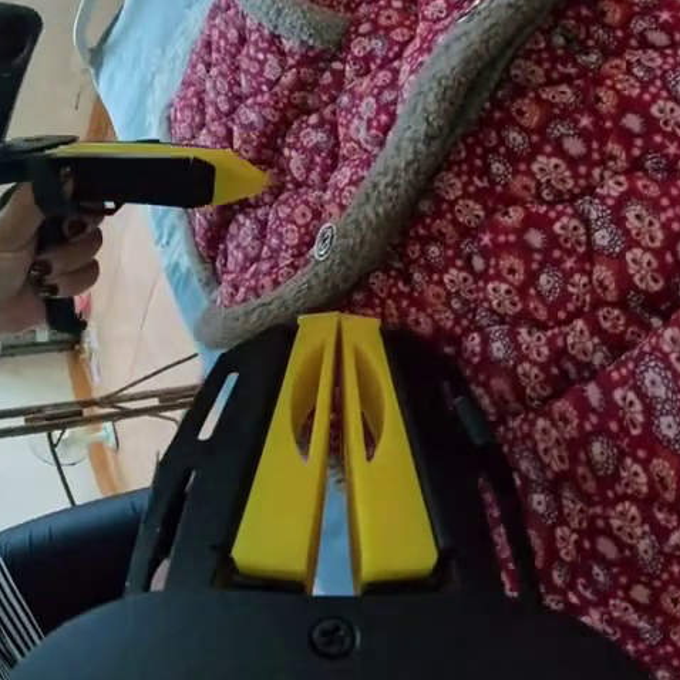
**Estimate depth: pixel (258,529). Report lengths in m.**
About 0.06m

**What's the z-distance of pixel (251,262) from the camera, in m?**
About 0.24m

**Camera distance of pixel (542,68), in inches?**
About 5in

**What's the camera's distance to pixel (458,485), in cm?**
About 7cm

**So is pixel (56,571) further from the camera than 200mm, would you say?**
Yes

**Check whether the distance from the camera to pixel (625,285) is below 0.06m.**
No

